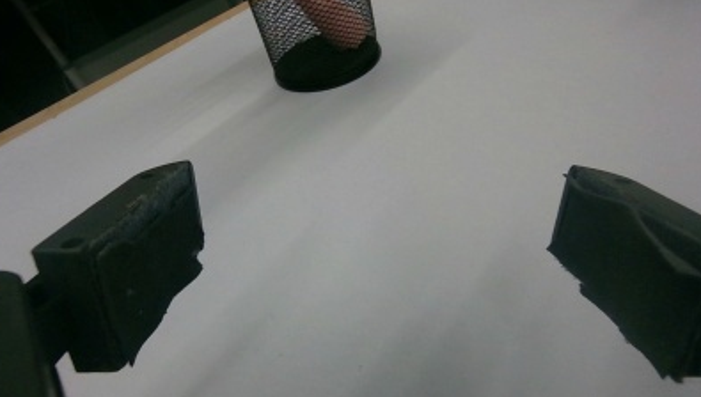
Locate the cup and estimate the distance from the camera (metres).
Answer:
(316,31), 0.257 metres

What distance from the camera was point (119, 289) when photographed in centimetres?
6.5

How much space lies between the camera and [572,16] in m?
0.272

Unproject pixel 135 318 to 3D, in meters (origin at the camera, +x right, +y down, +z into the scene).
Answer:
(-0.039, 0.022, 0.069)

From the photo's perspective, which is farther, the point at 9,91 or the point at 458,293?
the point at 9,91

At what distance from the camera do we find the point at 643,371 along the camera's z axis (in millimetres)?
112

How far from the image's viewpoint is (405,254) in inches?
6.28

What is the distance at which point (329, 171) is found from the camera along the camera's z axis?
0.681 feet

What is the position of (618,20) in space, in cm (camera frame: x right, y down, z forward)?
(18.0, -12.0, 25.6)

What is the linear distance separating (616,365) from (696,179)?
0.303 ft

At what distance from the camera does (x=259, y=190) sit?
0.686ft

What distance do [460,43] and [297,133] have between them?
139 mm

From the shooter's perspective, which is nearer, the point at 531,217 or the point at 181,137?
the point at 531,217

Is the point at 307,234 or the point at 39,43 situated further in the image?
the point at 39,43

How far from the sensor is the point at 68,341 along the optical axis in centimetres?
6.3

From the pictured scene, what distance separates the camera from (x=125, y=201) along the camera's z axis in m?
0.074

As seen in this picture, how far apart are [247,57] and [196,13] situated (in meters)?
1.619

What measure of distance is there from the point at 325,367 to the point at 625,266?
3.81 inches
